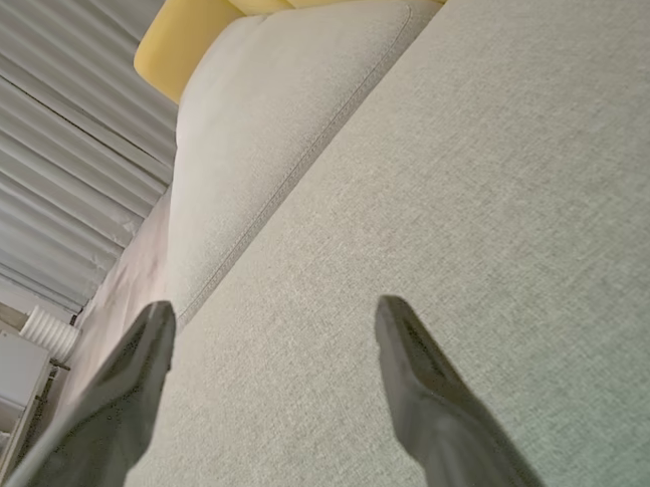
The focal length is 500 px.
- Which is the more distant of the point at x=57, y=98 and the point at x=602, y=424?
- The point at x=57, y=98
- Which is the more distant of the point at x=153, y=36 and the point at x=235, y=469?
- The point at x=153, y=36
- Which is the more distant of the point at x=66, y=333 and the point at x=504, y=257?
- The point at x=66, y=333
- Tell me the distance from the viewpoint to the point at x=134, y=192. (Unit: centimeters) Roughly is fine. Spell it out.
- Three hundred seventy-nine centimetres
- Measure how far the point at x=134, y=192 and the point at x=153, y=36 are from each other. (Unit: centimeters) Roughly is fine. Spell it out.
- One hundred forty-five centimetres
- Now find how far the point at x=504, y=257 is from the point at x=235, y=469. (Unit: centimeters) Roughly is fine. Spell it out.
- Seventeen centimetres
